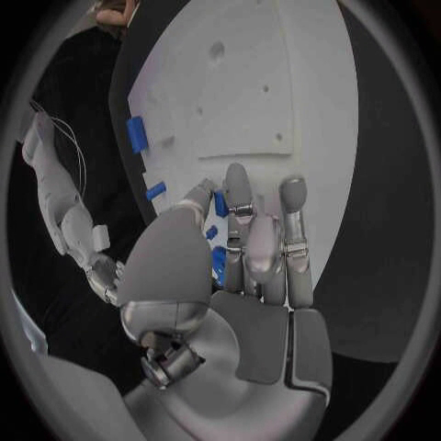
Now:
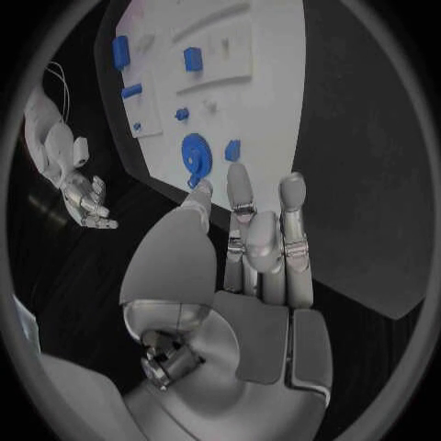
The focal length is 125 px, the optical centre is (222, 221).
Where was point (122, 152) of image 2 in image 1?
[144, 211]
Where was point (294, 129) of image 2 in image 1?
[315, 276]
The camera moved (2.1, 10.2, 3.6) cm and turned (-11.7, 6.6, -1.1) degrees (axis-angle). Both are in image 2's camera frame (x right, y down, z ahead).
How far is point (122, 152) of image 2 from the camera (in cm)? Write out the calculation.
Match in image 1: (144, 211)
Lens distortion: too large to triangulate
Estimated depth ≈ 40.5 cm
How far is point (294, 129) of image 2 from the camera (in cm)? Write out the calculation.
Match in image 1: (315, 276)
Lens distortion: too large to triangulate
Estimated depth ≈ 10.0 cm
